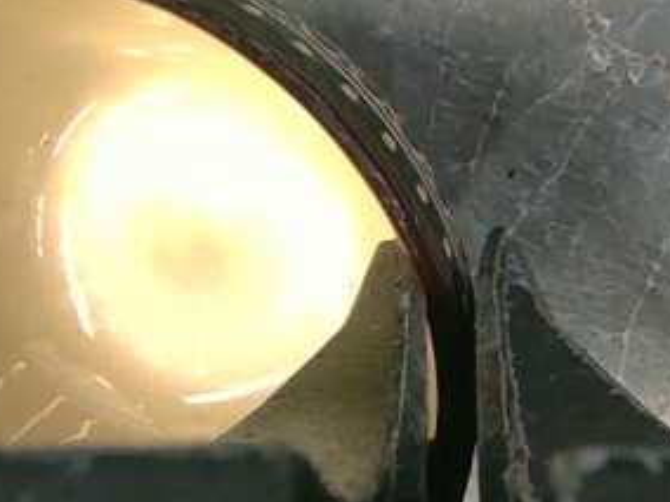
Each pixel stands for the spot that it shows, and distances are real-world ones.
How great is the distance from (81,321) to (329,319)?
44mm

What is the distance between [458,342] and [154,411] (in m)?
0.092

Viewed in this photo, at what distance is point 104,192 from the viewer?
0.177 metres

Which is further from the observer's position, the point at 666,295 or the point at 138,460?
the point at 666,295

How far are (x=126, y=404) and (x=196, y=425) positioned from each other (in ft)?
0.042

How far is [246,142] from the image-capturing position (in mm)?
166

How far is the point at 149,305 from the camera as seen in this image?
0.182 meters

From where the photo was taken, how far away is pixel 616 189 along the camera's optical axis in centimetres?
17.8

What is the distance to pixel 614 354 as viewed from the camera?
0.605 feet

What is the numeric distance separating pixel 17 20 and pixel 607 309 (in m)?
0.109

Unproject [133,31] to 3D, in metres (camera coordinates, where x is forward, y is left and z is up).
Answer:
(0.152, 0.029, 0.032)

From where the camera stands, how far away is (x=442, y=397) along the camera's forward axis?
0.093 m

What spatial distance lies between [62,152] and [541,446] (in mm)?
118

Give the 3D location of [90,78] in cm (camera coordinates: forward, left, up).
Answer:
(16.4, 3.8, 2.7)

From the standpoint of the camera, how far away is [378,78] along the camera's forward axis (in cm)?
19.1

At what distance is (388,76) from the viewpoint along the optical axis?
0.625 feet

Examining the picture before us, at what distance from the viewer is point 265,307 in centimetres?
17.6

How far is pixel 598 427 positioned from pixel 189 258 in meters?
0.107

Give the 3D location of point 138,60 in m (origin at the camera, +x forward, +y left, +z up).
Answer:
(0.159, 0.030, 0.030)
